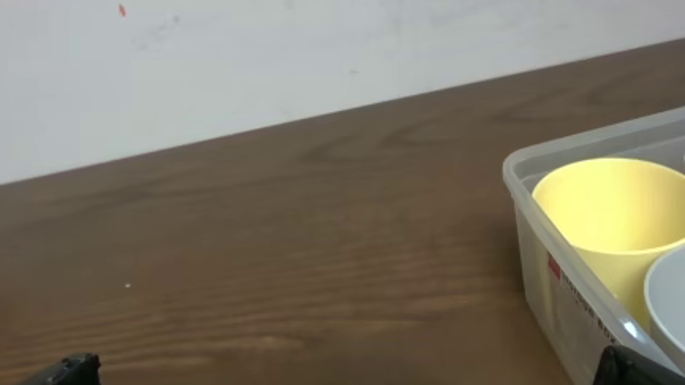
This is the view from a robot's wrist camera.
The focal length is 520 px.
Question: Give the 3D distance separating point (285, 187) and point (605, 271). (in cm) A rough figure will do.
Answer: My estimate is 32 centimetres.

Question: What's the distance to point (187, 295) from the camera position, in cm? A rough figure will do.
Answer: Looks like 39 centimetres.

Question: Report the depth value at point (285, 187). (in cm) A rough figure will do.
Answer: 49 centimetres.

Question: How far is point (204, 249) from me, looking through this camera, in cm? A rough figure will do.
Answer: Roughly 44 centimetres from the viewpoint.

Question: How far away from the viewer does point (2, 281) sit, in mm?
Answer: It's about 458 millimetres away.

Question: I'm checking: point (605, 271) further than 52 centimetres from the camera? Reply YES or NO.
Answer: NO

